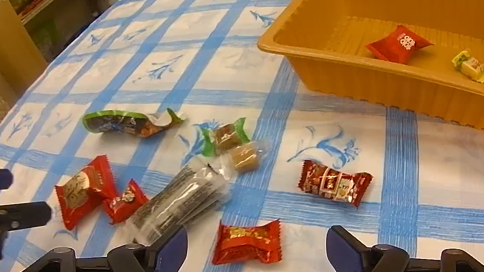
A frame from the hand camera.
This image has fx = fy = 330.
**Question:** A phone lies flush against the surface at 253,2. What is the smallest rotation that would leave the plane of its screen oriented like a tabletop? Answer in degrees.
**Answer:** 0 degrees

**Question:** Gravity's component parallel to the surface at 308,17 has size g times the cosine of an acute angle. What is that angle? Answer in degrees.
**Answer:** 17 degrees

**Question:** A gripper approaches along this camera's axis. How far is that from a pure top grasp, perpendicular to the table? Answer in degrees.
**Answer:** 44 degrees

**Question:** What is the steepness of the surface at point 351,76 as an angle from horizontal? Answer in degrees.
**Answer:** 73 degrees

